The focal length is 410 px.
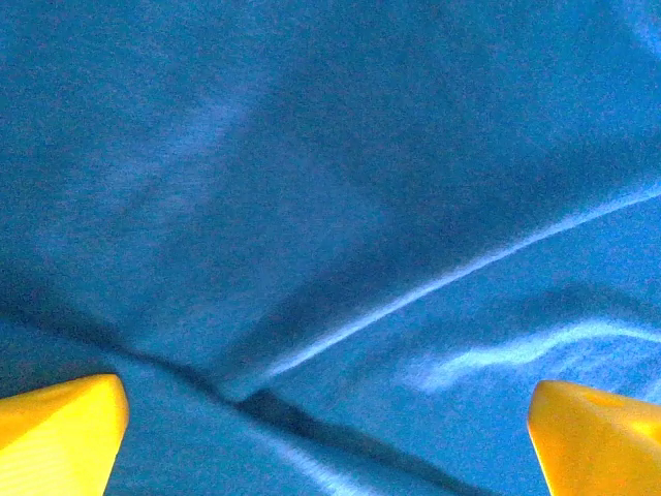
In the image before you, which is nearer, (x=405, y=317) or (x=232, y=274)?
(x=232, y=274)

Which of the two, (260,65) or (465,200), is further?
(465,200)

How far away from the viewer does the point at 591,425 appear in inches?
2.91

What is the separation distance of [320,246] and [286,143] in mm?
27

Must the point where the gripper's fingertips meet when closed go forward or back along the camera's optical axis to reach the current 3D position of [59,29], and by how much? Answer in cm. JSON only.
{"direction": "back", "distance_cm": 1.9}

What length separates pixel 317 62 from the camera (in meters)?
0.091

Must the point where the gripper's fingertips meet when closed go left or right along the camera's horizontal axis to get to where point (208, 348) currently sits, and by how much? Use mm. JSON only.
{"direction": "left", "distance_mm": 30}

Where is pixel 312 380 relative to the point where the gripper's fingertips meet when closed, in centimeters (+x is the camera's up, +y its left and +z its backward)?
(-0.3, 0.4, -2.3)

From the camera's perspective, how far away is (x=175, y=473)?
0.356 feet

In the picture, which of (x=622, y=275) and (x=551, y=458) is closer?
(x=551, y=458)

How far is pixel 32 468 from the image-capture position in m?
0.067

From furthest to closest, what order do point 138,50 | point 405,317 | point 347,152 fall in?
1. point 405,317
2. point 347,152
3. point 138,50

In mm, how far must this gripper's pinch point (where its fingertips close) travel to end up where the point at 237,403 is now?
31

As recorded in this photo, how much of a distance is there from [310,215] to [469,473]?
0.130 m

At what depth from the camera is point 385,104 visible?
100 mm

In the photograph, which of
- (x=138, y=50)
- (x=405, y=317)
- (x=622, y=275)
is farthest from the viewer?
(x=622, y=275)

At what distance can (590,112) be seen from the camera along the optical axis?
0.405 ft

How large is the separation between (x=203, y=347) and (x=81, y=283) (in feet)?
0.103

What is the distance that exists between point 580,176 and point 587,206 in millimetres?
11

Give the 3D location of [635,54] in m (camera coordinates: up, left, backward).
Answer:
(0.060, -0.095, -0.123)

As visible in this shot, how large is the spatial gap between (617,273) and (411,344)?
90 millimetres

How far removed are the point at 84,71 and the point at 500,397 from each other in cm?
16.4

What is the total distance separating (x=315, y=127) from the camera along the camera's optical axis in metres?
0.096

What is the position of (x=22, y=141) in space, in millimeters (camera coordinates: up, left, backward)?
(21, 58, -77)

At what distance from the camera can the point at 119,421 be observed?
0.093m

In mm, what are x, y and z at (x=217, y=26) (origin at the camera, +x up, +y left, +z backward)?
(46, 22, -82)

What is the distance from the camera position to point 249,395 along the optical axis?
111 millimetres
